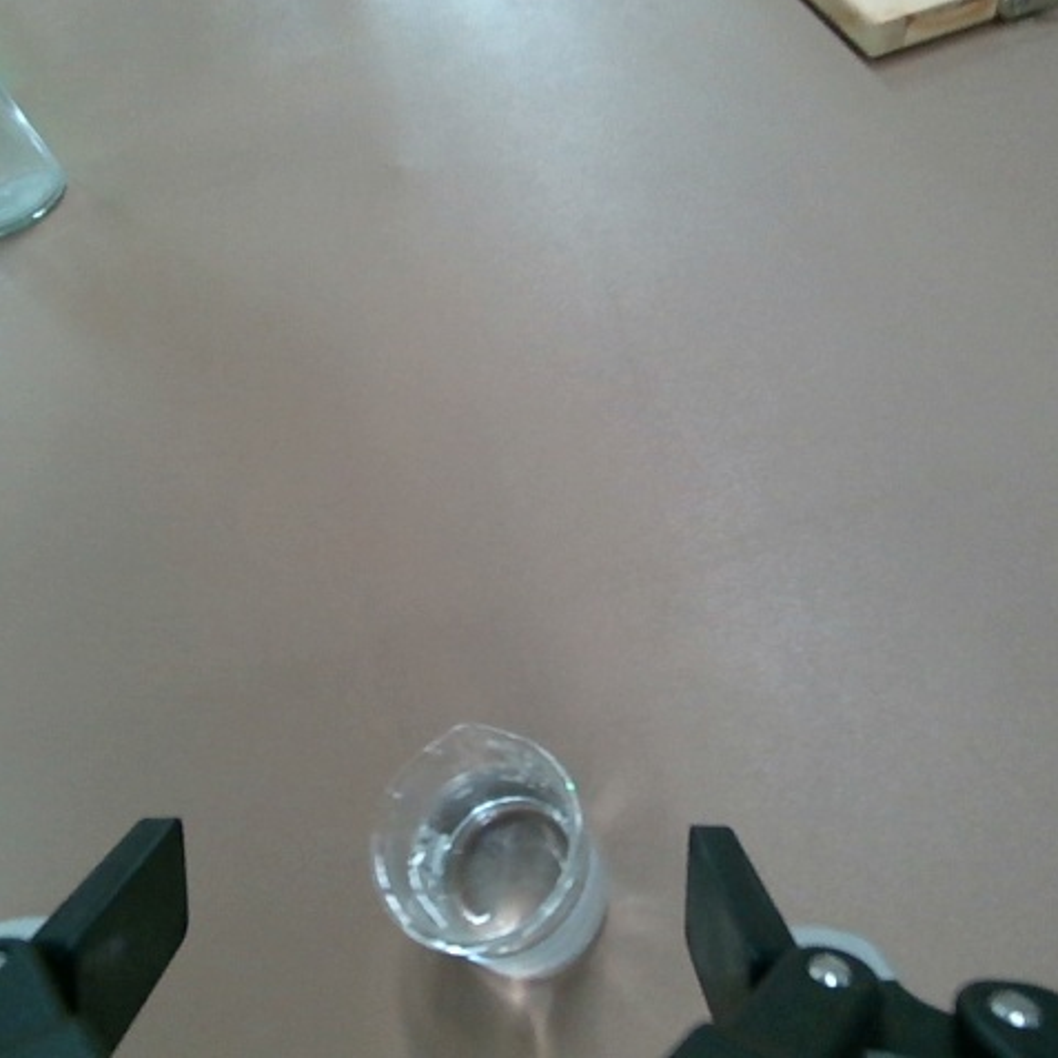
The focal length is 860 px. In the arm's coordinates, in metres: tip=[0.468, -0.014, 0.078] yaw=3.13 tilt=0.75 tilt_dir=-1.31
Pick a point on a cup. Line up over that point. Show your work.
Cup: pixel (486, 870)
Spot straight below the gripper: (533, 917)
Offset right in the image ≈ -0.013 m
Offset up in the image ≈ 0.013 m
Image right, in the arm's axes = (cos(yaw), sin(yaw)) = (cos(3.13), sin(3.13)) = (-1.000, 0.012)
Image up, in the arm's axes = (-sin(yaw), cos(yaw)) = (-0.012, -1.000)
Move = offset right × image right + offset up × image up = -0.013 × (-1.000, 0.012) + 0.013 × (-0.012, -1.000) = (0.013, -0.013) m
New position = tip + move = (0.468, -0.014) + (0.013, -0.013) = (0.481, -0.027) m
Length of the move = √(0.013² + (-0.013)²) = 0.018 m
Already lined up (within 0.02 m)? 0.018 < 0.02, so yes
